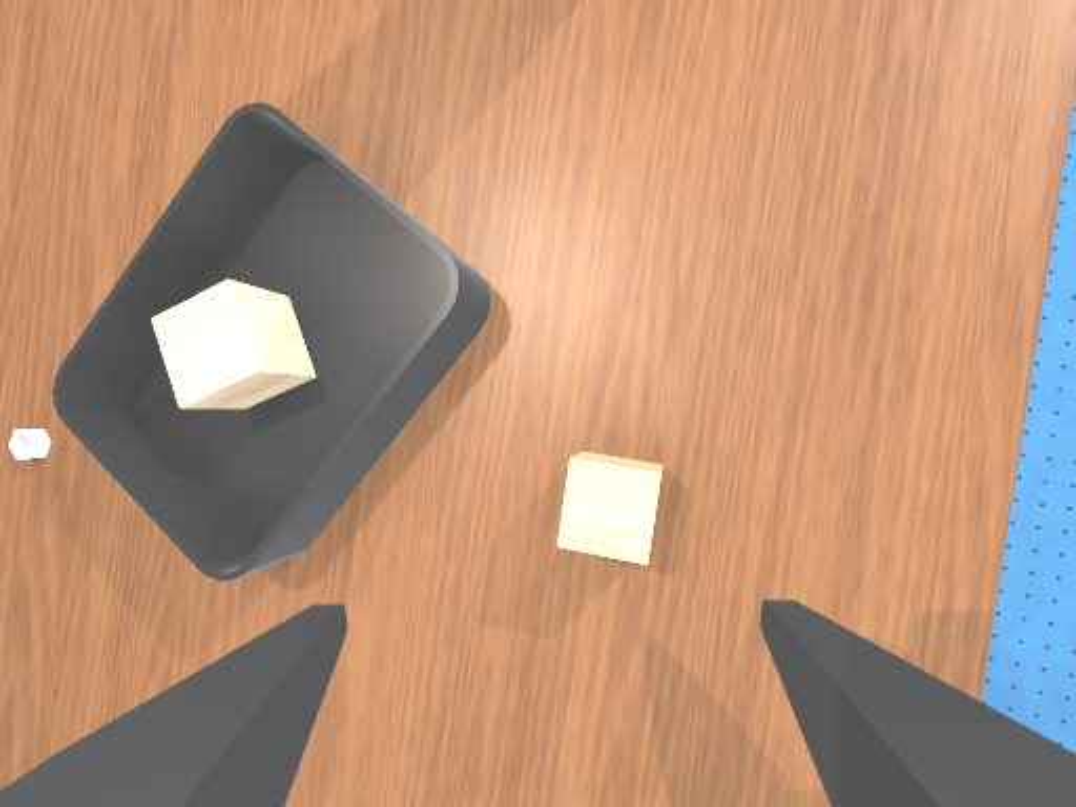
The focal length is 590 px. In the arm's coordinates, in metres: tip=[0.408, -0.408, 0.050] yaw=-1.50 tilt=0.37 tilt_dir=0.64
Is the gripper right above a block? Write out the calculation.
Block: pixel (610, 507)
Going straight down, the gripper lands at: (617, 505)
Offset right in the picture ≈ -0.002 m
Offset up in the picture ≈ -0.001 m
Picture right, in the arm's axes = (cos(yaw), sin(yaw)) = (cos(-1.50), sin(-1.50)) = (0.071, -0.997)
Picture up, in the arm's axes = (-sin(yaw), cos(yaw)) = (0.997, 0.071)
Move = offset right × picture right + offset up × picture up = -0.002 × (0.071, -0.997) + (-0.001) × (0.997, 0.071) = (-0.001, 0.002) m
Target = tip + move = (0.408, -0.408) + (-0.001, 0.002) = (0.407, -0.406) m
Distance to move = √((-0.001)² + 0.002²) = 0.002 m
Lined up (within 0.02 m)? 0.002 < 0.02, so yes
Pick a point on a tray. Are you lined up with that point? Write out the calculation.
Tray: pixel (343, 320)
Going straight down, the gripper lands at: (617, 505)
Offset right in the picture ≈ -0.133 m
Offset up in the picture ≈ 0.080 m
Picture right, in the arm's axes = (cos(yaw), sin(yaw)) = (cos(-1.50), sin(-1.50)) = (0.071, -0.997)
Picture up, in the arm's axes = (-sin(yaw), cos(yaw)) = (0.997, 0.071)
Move = offset right × picture right + offset up × picture up = -0.133 × (0.071, -0.997) + 0.080 × (0.997, 0.071) = (0.070, 0.138) m
Target = tip + move = (0.408, -0.408) + (0.070, 0.138) = (0.478, -0.270) m
Distance to move = √(0.070² + 0.138²) = 0.155 m
Lined up (within 0.02 m)? 0.155 ≥ 0.02, so no
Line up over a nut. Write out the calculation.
Nut: pixel (30, 444)
Going straight down, the gripper lands at: (617, 505)
Offset right in the picture ≈ -0.316 m
Offset up in the picture ≈ 0.020 m
Picture right, in the arm's axes = (cos(yaw), sin(yaw)) = (cos(-1.50), sin(-1.50)) = (0.071, -0.997)
Picture up, in the arm's axes = (-sin(yaw), cos(yaw)) = (0.997, 0.071)
Move = offset right × picture right + offset up × picture up = -0.316 × (0.071, -0.997) + 0.020 × (0.997, 0.071) = (-0.002, 0.316) m
Target = tip + move = (0.408, -0.408) + (-0.002, 0.316) = (0.406, -0.092) m
Distance to move = √((-0.002)² + 0.316²) = 0.316 m
Lined up before the move (within 0.02 m)? 0.316 ≥ 0.02, so no
